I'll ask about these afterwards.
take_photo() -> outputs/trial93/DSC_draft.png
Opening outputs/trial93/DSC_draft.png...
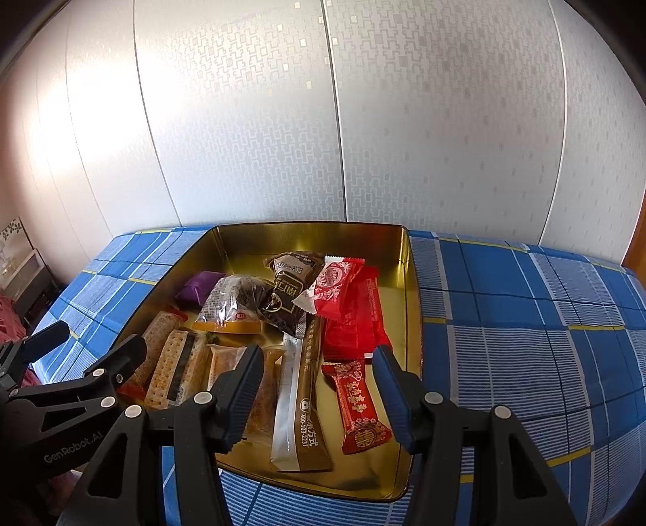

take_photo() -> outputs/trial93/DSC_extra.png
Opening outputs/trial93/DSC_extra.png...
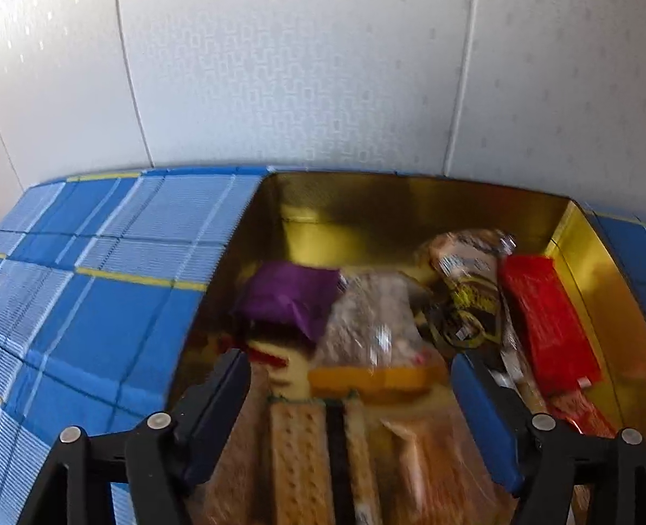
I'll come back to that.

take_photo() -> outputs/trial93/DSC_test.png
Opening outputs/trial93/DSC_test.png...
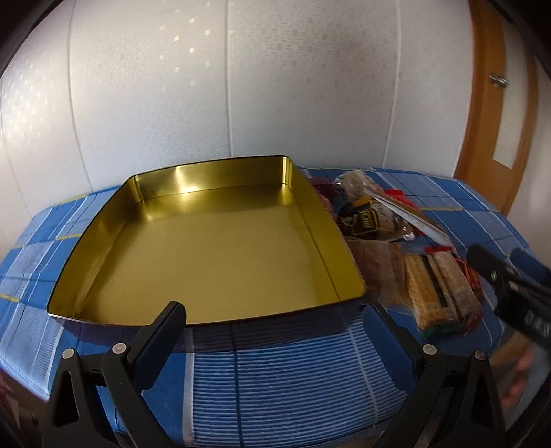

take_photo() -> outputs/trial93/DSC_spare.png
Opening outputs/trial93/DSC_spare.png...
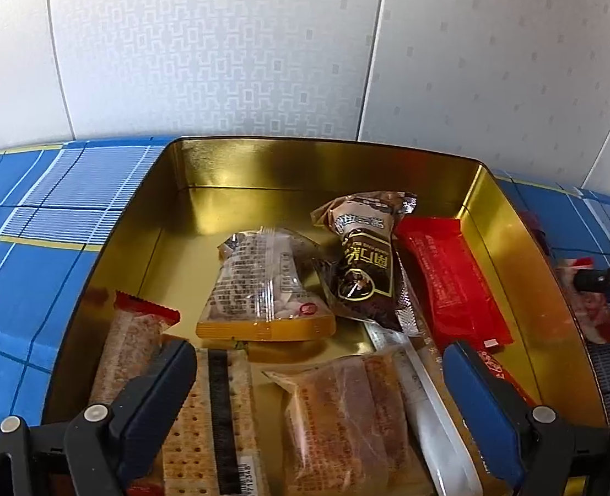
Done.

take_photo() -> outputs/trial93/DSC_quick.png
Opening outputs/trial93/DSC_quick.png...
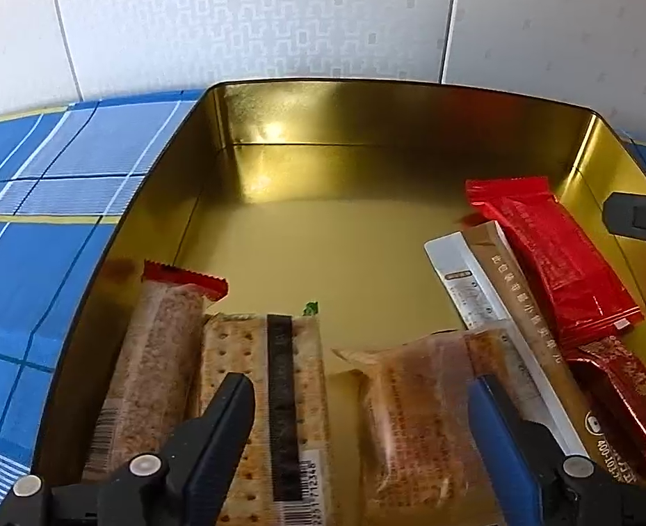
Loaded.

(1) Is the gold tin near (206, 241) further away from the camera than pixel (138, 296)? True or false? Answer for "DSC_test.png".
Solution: true
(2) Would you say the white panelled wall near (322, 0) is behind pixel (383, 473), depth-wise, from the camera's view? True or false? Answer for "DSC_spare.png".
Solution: true
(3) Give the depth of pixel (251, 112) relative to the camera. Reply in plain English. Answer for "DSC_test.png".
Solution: Looks like 0.377 meters.
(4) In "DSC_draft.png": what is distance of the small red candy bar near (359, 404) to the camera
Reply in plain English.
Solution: About 0.164 meters.
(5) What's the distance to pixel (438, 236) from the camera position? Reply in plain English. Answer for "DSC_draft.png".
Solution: Estimated at 0.346 meters.
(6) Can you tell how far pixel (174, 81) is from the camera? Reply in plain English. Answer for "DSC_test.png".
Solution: It's about 0.298 meters away.
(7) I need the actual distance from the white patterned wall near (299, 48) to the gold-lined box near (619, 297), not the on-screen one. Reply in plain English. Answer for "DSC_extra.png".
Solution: My estimate is 0.365 meters.
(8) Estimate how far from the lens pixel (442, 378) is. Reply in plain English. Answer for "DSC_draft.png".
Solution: Estimated at 0.185 meters.
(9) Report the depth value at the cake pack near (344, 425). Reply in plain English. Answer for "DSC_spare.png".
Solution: It's roughly 0.141 meters from the lens.
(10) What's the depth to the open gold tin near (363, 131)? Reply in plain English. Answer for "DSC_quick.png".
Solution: Somewhere near 0.286 meters.
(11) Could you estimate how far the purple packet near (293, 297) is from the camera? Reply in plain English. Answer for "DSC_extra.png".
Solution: It's about 0.192 meters away.
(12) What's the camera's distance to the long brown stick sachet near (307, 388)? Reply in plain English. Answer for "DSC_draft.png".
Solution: Maybe 0.180 meters.
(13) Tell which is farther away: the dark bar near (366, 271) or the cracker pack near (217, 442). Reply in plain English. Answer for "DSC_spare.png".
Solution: The dark bar is further away.
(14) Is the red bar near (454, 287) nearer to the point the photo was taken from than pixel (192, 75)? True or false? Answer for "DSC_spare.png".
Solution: true
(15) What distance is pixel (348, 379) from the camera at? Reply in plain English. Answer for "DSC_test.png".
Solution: About 0.126 meters from the camera.
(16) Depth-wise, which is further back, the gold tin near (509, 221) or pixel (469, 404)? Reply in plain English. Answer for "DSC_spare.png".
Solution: That's the gold tin near (509, 221).
